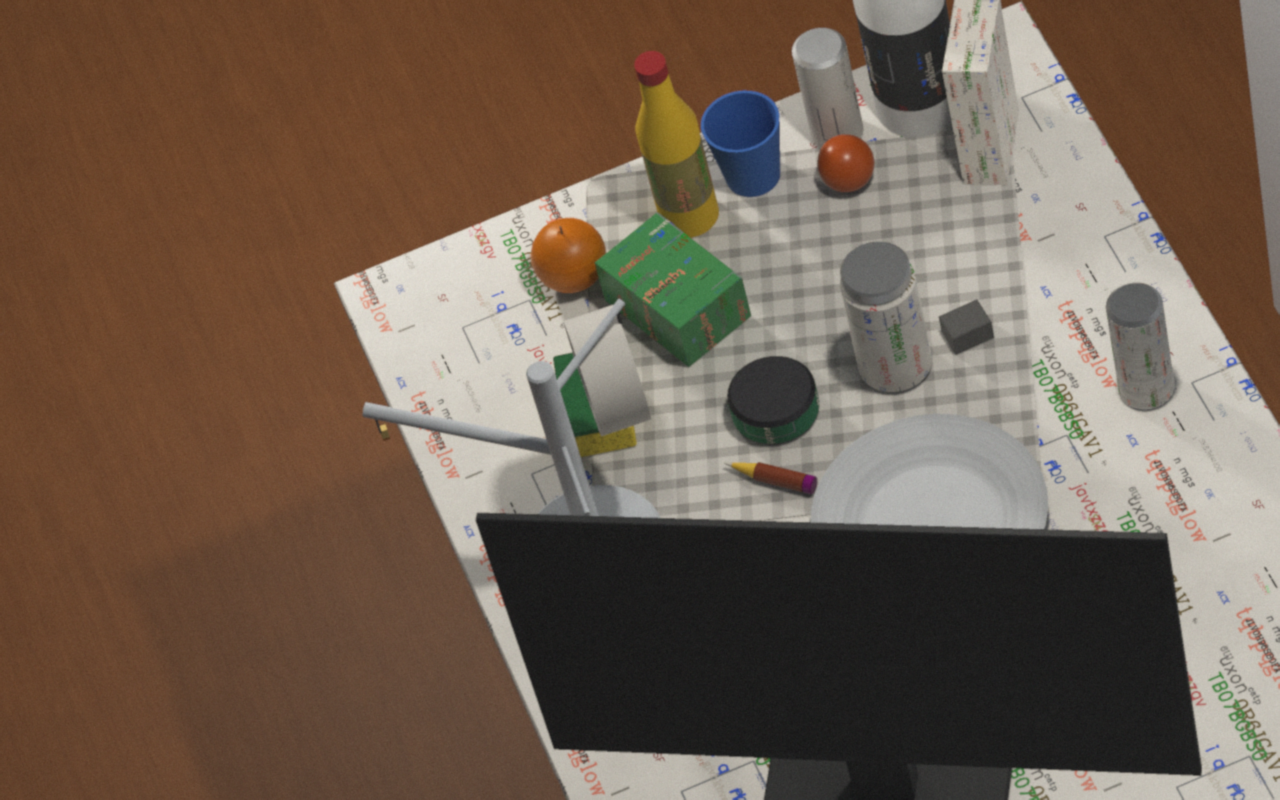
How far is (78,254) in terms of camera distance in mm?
5812

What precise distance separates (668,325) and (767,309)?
0.375 ft

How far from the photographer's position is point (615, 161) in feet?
18.880

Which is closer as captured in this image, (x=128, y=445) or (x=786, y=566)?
(x=786, y=566)

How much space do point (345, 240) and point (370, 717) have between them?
0.680 m

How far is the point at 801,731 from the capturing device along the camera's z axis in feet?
14.032

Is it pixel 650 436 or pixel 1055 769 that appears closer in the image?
pixel 1055 769

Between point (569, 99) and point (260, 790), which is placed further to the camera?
point (569, 99)

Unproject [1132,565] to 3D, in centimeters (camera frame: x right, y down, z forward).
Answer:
(40.3, 13.5, 398.9)

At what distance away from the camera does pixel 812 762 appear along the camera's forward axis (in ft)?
14.431

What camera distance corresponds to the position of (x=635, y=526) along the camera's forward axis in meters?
4.057

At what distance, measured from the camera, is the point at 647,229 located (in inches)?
186.40

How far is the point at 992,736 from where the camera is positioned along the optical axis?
4235 millimetres

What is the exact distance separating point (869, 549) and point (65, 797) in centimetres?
157.9

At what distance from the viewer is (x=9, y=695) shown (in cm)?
544.0

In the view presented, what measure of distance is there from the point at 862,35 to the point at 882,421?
0.393 meters

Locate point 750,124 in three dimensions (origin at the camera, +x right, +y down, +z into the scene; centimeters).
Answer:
(10.9, -27.2, 481.7)
